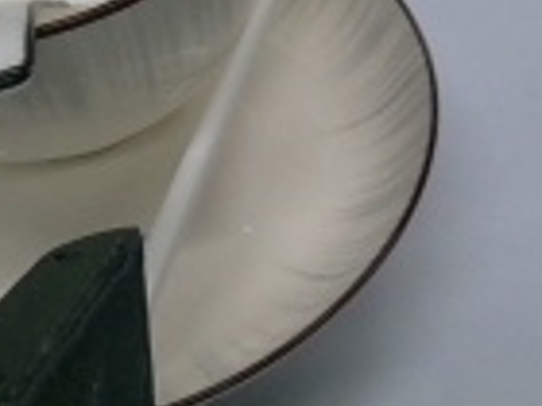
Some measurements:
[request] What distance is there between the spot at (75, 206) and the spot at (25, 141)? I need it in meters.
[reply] 0.037 m.
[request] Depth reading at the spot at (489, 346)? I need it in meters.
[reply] 0.193 m.
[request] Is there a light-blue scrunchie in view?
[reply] No.
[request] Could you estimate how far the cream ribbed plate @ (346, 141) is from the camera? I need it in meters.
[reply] 0.221 m.
